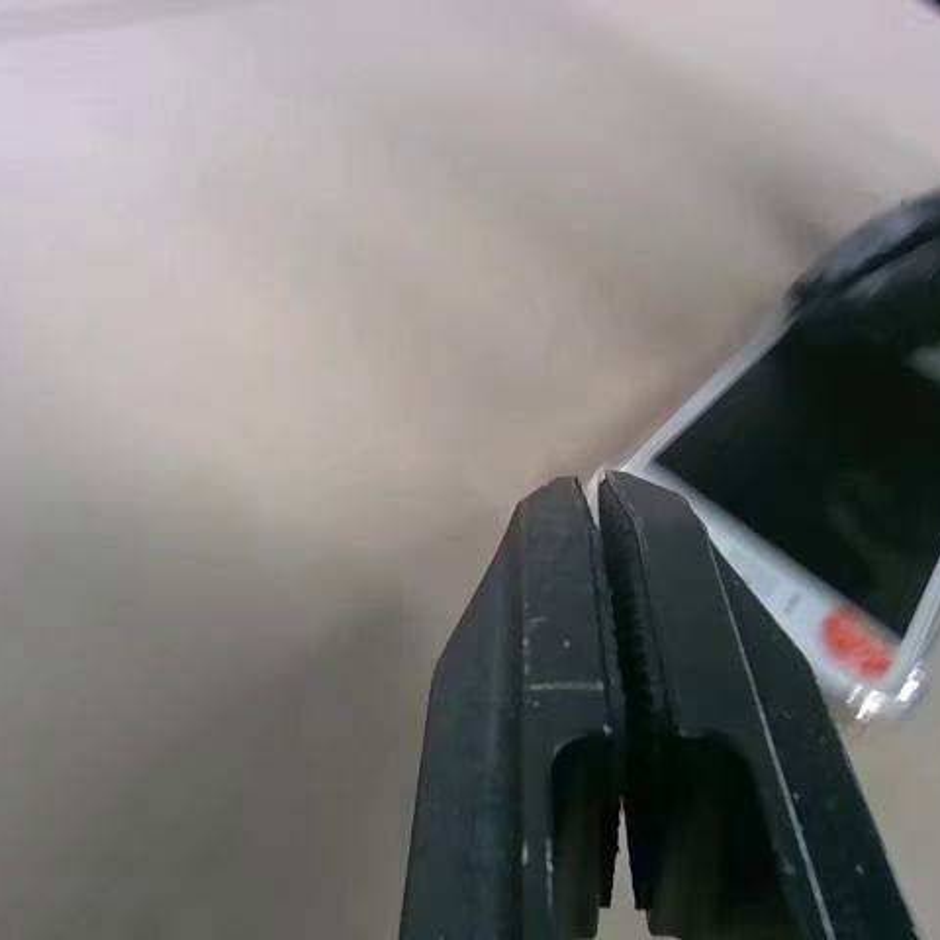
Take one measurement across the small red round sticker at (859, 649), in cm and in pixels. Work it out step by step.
Real size ≈ 1.3 cm
Edge pixels: (826, 616), (885, 674)
Size in pixels = √((885 - 826)² + (674 - 616)²) = 83 px
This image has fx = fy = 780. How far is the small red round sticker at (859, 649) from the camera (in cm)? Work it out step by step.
Distance = focal length · real size / size in pixels = 780 · 1.3 / 83 = 12.2 cm
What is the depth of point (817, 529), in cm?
13.9
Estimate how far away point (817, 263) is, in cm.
19.7
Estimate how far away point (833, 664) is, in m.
0.121
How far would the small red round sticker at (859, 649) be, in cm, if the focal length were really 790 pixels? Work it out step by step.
Distance = focal length · real size / size in pixels = 790 · 1.3 / 83 = 12.4 cm
